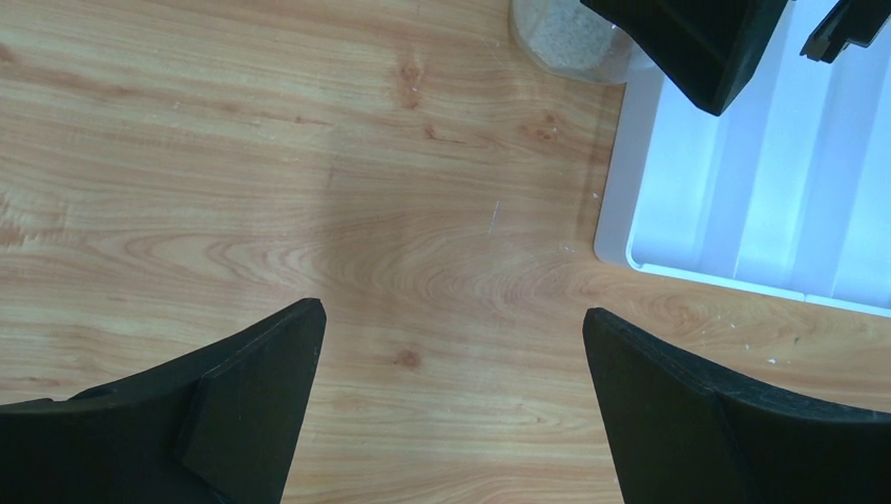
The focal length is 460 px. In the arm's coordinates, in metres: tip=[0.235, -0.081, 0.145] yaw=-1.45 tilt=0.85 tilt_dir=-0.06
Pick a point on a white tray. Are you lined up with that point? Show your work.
White tray: at (747, 198)
Going straight down, the gripper lands at: (411, 275)
Gap right in the image: about 0.237 m
Gap up in the image: about 0.054 m
Image right, in the arm's axes = (cos(yaw), sin(yaw)) = (cos(-1.45), sin(-1.45)) = (0.121, -0.993)
Image up, in the arm's axes = (-sin(yaw), cos(yaw)) = (0.993, 0.121)
Move = gap right * image right + gap up * image up = 0.237 * (0.121, -0.993) + 0.054 * (0.993, 0.121) = (0.082, -0.229) m
Target = tip + move = (0.235, -0.081) + (0.082, -0.229) = (0.317, -0.310) m
Length of the move = sqrt(0.082^2 + (-0.229)^2) = 0.243 m
Lined up (within 0.02 m)? 0.243 >= 0.02, so no
